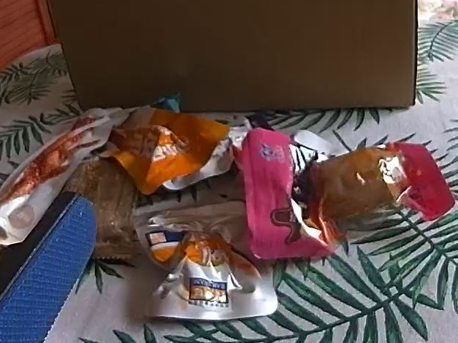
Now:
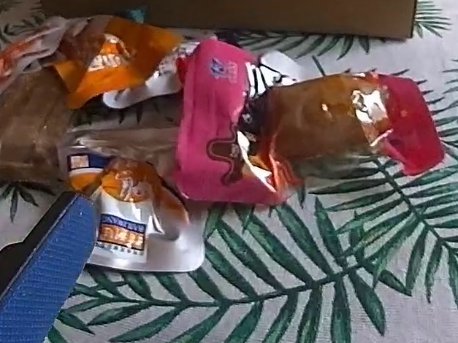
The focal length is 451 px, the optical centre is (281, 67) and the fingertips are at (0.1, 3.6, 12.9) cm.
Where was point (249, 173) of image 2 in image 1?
[305, 233]
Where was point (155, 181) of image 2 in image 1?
[226, 247]
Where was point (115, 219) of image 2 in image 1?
[201, 281]
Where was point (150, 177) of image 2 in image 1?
[221, 245]
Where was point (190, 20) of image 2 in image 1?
[219, 104]
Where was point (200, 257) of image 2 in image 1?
[275, 302]
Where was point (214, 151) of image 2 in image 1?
[276, 219]
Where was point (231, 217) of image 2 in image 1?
[293, 269]
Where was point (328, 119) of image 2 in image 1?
[362, 185]
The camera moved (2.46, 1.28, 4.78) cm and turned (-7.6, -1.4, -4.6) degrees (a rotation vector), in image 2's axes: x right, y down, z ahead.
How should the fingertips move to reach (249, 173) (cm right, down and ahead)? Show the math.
In image 1: (305, 233)
Lens distortion: small
Corrected for the turn = (305, 233) rotated by (7.6, 1.4, 4.6) degrees = (304, 170)
Parallax in x = 304 − 249 = 55 px
Pixels from centre = 304 − 281 = 23 px
Depth = (focal length × move right − pixels from centre × move ahead) ÷ parallax = (451 × 2.46 − 23 × 4.78) ÷ 55 = (1109.46 − 109.94) ÷ 55 = 999.52 ÷ 55 = 18.2 cm
Right of the camera = (x − centre x) × depth ÷ focal length = (249 − 281) × 18.2 ÷ 451 = -1.3 cm
Down from the camera = (y − centre y) × depth ÷ focal length = (173 − 67) × 18.2 ÷ 451 = 4.3 cm
From the fingertips = (right, down, depth) − fingertips = (-1.3, 4.3, 18.2) − (0.1, 3.6, 12.9) = (-1.4, 0.7, 5.3) cm
Between the fingers? no
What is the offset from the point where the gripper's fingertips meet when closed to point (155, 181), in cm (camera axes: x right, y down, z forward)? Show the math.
In image 1: (226, 247)
Lens distortion: large, but it mostly cancels out here
Corrected for the turn = (226, 247) rotated by (7.6, 1.4, 4.6) degrees = (228, 176)
Parallax in x = 228 − 155 = 73 px
Pixels from centre = 228 − 281 = -53 px
Depth = (focal length × move right − pixels from centre × move ahead) ÷ parallax = (451 × 2.46 − (-53) × 4.78) ÷ 73 = (1109.46 − (-253.34)) ÷ 73 = 1362.8 ÷ 73 = 18.7 cm
Right of the camera ≈ -5.4 cm
Down from the camera ≈ 5.0 cm
From the fingertips = (right, down, depth) − fingertips = (-5.4, 5.0, 18.7) − (0.1, 3.6, 12.9) = (-5.5, 1.4, 5.8) cm
Between the fingers? no
